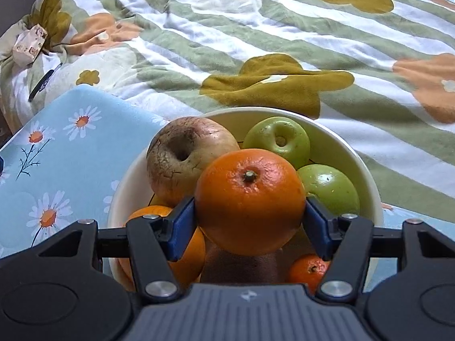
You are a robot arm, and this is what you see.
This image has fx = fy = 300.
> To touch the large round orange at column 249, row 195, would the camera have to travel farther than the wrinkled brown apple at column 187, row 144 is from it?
No
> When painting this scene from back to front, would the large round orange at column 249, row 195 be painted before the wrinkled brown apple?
No
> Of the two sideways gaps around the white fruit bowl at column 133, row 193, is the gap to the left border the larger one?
No
